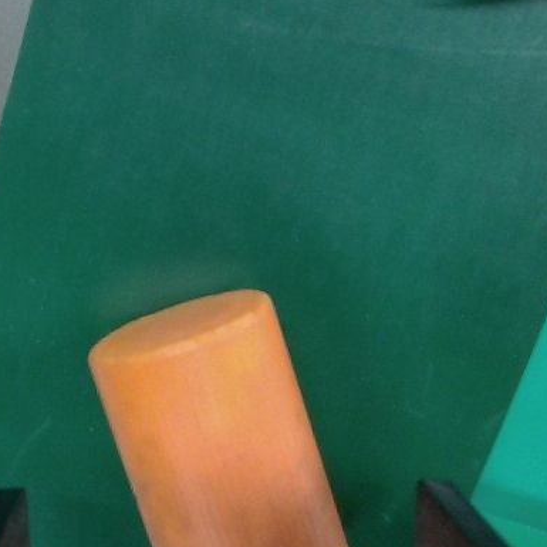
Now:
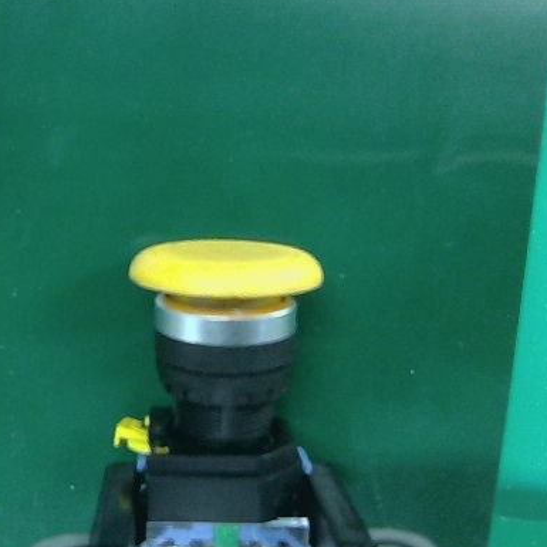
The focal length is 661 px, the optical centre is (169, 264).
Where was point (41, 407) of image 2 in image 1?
[125, 304]
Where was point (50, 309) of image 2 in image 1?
[154, 221]
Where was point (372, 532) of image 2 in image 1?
on the gripper
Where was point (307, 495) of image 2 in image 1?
on the gripper
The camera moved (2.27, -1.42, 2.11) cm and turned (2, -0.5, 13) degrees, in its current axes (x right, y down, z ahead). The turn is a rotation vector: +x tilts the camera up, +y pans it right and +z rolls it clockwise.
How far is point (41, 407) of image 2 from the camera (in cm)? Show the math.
Same point in image 1: (125, 304)
Lens distortion: small
Without the rotation = (125, 304) rotated by (-2, 0.5, -13) degrees = (143, 335)
Parallax in x = 143 − 41 = 102 px
Pixels from centre = 143 − 169 = -26 px
Depth = (focal length × move right − pixels from centre × move ahead) / parallax = (661 × 2.27 − (-26) × 2.11) / 102 = (1500.47 − (-54.86)) / 102 = 1555.33 / 102 = 15.2 cm
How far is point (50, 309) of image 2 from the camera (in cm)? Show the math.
Same point in image 1: (154, 221)
Lens distortion: small
Without the rotation = (154, 221) rotated by (-2, 0.5, -13) degrees = (153, 248)
Parallax in x = 153 − 50 = 103 px
Pixels from centre = 153 − 169 = -16 px
Depth = (focal length × move right − pixels from centre × move ahead) / parallax = (661 × 2.27 − (-16) × 2.11) / 103 = (1500.47 − (-33.76)) / 103 = 1534.23 / 103 = 14.9 cm
